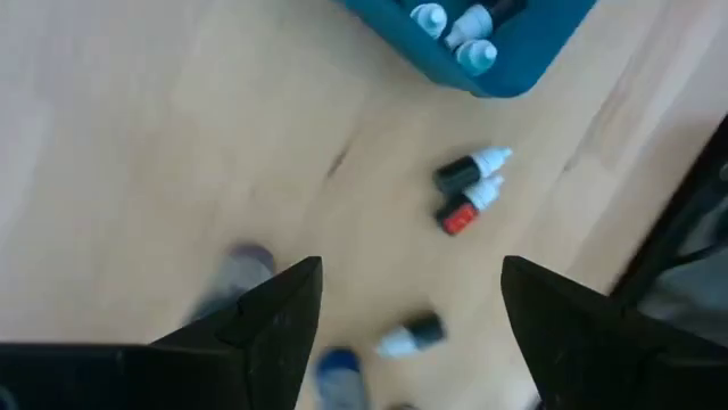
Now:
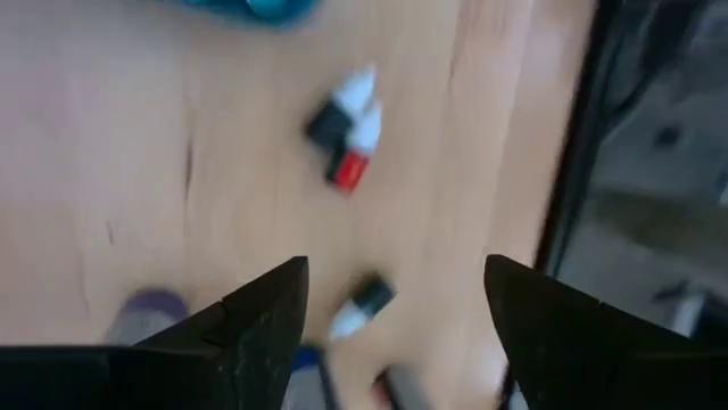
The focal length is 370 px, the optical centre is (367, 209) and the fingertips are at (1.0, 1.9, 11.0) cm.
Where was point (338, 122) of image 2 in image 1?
[470, 174]
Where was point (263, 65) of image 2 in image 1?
[423, 118]
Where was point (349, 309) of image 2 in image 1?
[402, 334]
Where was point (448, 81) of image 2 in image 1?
[558, 178]
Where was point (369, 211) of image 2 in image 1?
[458, 257]
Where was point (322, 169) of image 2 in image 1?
[435, 210]
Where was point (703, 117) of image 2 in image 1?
out of view
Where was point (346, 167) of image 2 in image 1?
[457, 215]
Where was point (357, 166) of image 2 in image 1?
[466, 218]
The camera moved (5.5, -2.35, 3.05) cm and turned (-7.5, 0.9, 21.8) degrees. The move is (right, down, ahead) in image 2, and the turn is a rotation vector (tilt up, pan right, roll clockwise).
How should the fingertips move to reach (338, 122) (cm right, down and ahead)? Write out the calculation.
In image 1: (470, 174)
Lens distortion: small
Corrected for the turn = (470, 174) rotated by (7.5, -0.9, -21.8) degrees = (437, 90)
Parallax in x = 437 − 338 = 99 px
Pixels from centre = 437 − 367 = 70 px
Depth = (focal length × move right − pixels from centre × move ahead) / parallax = (370 × 5.5 − 70 × 3.05) / 99 = (2035 − 213.5) / 99 = 1821.5 / 99 = 18.4 cm
Right of the camera = (x − centre x) × depth / focal length = (338 − 367) × 18.4 / 370 = -1.4 cm
Down from the camera = (y − centre y) × depth / focal length = (122 − 209) × 18.4 / 370 = -4.3 cm
Offset = (right, down, depth) − fingertips = (-1.4, -4.3, 18.4) − (1.0, 1.9, 11.0) = (-2.4, -6.2, 7.4) cm
Between the fingers? no
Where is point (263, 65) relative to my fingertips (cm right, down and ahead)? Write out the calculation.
In image 1: (423, 118)
Lens distortion: small
Corrected for the turn = (423, 118) rotated by (7.5, -0.9, -21.8) degrees = (371, 52)
Parallax in x = 371 − 263 = 108 px
Pixels from centre = 371 − 367 = 4 px
Depth = (focal length × move right − pixels from centre × move ahead) / parallax = (370 × 5.5 − 4 × 3.05) / 108 = (2035 − 12.2) / 108 = 2022.8 / 108 = 18.7 cm
Right of the camera = (x − centre x) × depth / focal length = (263 − 367) × 18.7 / 370 = -5.3 cm
Down from the camera = (y − centre y) × depth / focal length = (65 − 209) × 18.7 / 370 = -7.3 cm
Offset = (right, down, depth) − fingertips = (-5.3, -7.3, 18.7) − (1.0, 1.9, 11.0) = (-6.3, -9.2, 7.7) cm
Between the fingers? no
